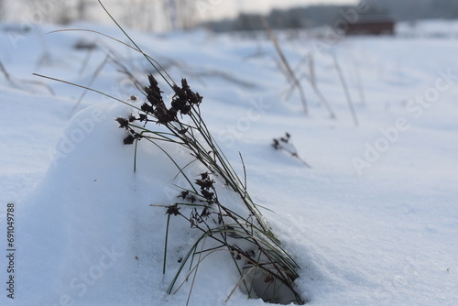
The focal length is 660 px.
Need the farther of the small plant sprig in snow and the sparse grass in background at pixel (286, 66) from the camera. sparse grass in background
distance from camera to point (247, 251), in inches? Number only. 37.5
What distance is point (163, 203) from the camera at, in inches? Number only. 37.3
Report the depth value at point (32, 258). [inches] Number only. 35.8
